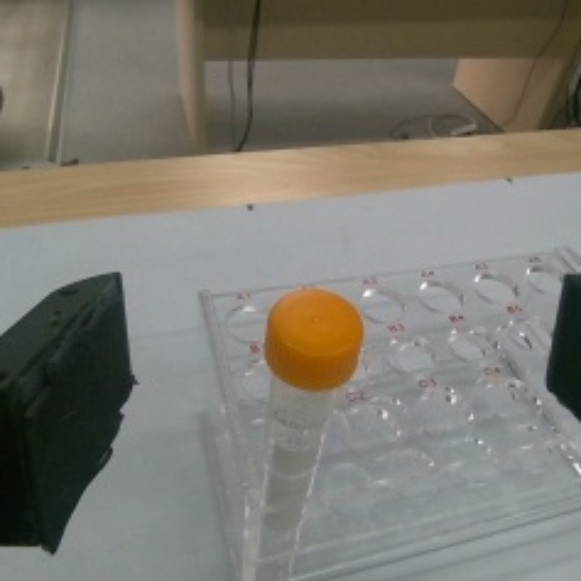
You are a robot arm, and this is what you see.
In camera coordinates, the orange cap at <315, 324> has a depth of 11.2 cm.
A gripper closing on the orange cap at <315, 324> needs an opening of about 2.0 cm.
